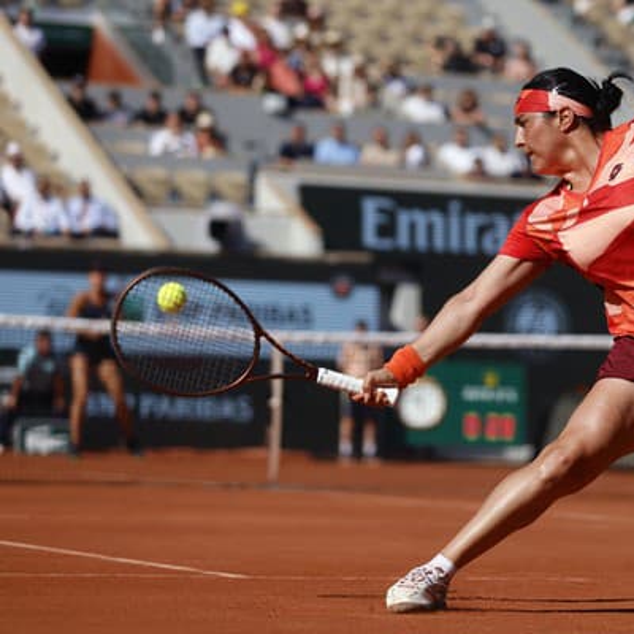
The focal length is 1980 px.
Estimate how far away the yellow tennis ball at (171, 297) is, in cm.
813.3
